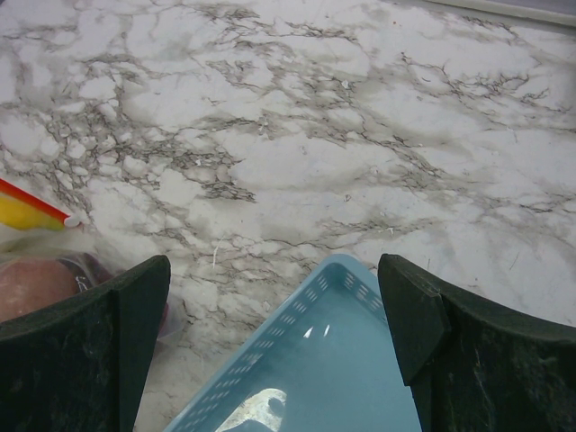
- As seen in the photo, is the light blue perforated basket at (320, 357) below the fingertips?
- Yes
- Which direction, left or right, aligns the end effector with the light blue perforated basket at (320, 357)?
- Right
